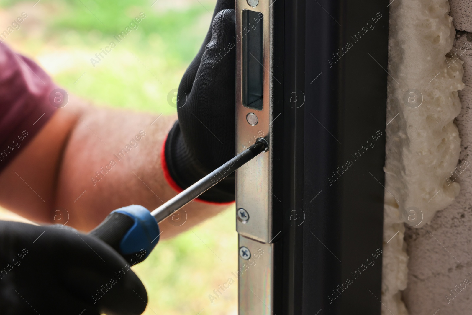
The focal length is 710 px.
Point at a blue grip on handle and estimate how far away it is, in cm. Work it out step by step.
Position in the image: (139, 231)
Edge pixels: (137, 204), (142, 258)
Size in pixels = √((142 − 137)² + (258 − 204)²) = 54 px
Actual size ≈ 3.4 cm
Depth = focal length × actual size ÷ size in pixels = 710 × 3.4 ÷ 54 = 44.7 cm
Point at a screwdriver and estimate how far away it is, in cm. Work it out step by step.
Position in the image: (144, 223)
Edge pixels: (110, 245), (268, 142)
Size in pixels = √((268 − 110)² + (245 − 142)²) = 189 px
Actual size ≈ 11.8 cm
Depth = focal length × actual size ÷ size in pixels = 710 × 11.8 ÷ 189 = 44.3 cm
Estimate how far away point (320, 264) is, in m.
0.525
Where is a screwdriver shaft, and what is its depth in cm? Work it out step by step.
Position in the image: (208, 181)
Edge pixels: (154, 217), (266, 141)
Size in pixels = √((266 − 154)² + (217 − 141)²) = 135 px
Actual size ≈ 9.2 cm
Depth = focal length × actual size ÷ size in pixels = 710 × 9.2 ÷ 135 = 48.4 cm
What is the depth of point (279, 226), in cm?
52.2
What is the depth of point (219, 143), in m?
0.585
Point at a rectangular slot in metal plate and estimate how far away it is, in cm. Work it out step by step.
Position in the image: (252, 59)
Edge pixels: (252, 11), (253, 108)
Size in pixels = √((253 − 252)² + (108 − 11)²) = 97 px
Actual size ≈ 6.8 cm
Depth = focal length × actual size ÷ size in pixels = 710 × 6.8 ÷ 97 = 49.8 cm
